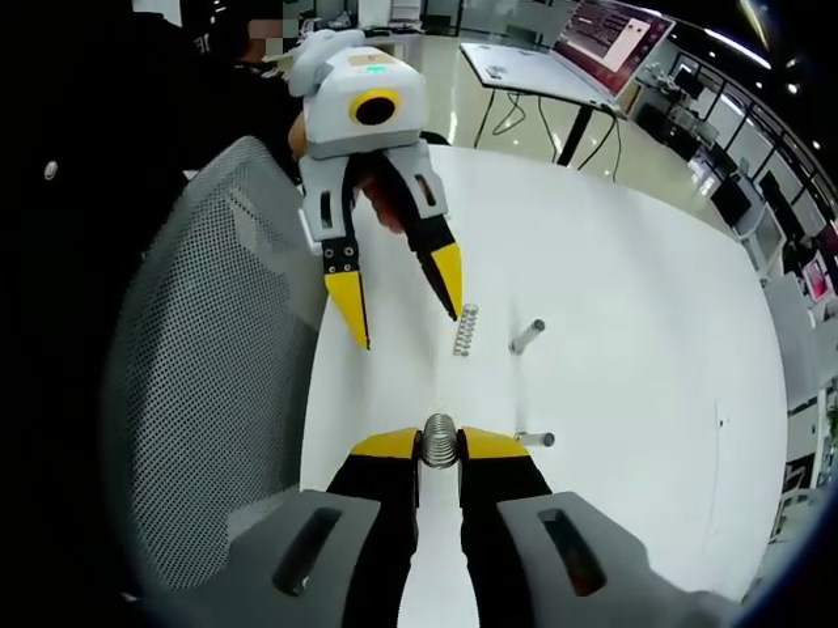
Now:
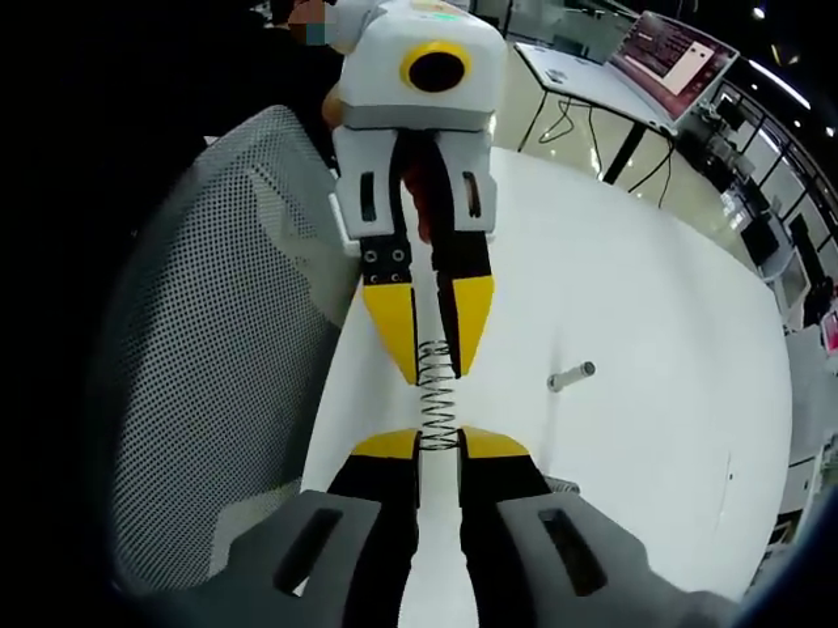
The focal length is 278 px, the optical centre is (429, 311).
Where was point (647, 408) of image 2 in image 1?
[617, 366]
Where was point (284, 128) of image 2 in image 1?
[255, 156]
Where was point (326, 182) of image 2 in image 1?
[295, 199]
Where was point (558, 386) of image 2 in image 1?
[520, 349]
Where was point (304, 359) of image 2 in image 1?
[291, 360]
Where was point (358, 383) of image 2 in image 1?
[341, 375]
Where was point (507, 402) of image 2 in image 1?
[477, 373]
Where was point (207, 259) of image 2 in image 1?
[198, 278]
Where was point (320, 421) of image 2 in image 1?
[312, 414]
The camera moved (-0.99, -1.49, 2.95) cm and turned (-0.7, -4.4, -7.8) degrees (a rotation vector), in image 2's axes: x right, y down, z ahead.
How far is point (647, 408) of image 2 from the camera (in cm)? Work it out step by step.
Match in image 1: (617, 366)
Lens distortion: too large to triangulate
Depth by eye ≈ 21.8 cm
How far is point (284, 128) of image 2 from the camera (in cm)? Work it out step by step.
Match in image 1: (255, 156)
Lens distortion: too large to triangulate
Depth by eye ≈ 15.6 cm
